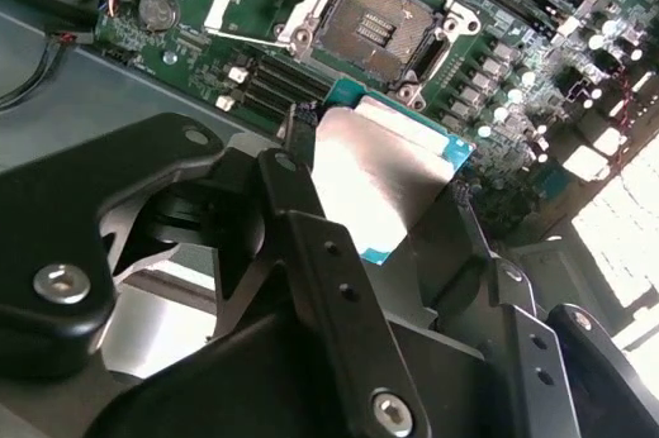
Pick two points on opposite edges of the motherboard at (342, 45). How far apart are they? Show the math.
True size ≈ 31.8 cm
Endpoints: (100, 45), (646, 45)
Apparent size = 646 − 100 = 546 px
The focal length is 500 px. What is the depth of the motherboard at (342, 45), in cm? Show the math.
Depth = focal length × true size / apparent size = 500 × 31.8 / 546 = 29.1 cm
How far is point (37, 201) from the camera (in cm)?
7.2
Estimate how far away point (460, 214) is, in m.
0.140
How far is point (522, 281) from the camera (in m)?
0.119
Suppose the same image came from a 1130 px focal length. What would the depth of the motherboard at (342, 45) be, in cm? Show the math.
Depth = focal length × true size / apparent size = 1130 × 31.8 / 546 = 65.8 cm
